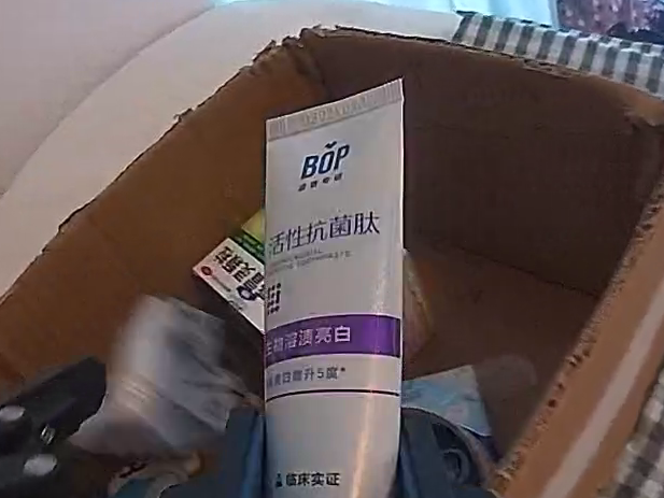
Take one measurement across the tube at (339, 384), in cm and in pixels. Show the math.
Actual size ≈ 2.3 cm
Edges: (264, 384), (399, 385)
Size in the image = √((399 - 264)² + (385 - 384)²) = 135 px
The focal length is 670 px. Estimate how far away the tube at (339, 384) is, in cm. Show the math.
Distance = focal length × actual size / size in the image = 670 × 2.3 / 135 = 11.4 cm
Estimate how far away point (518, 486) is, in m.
0.16
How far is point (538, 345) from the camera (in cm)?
33.8
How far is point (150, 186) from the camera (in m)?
0.32
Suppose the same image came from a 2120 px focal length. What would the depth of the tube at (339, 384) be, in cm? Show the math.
Distance = focal length × actual size / size in the image = 2120 × 2.3 / 135 = 36.1 cm
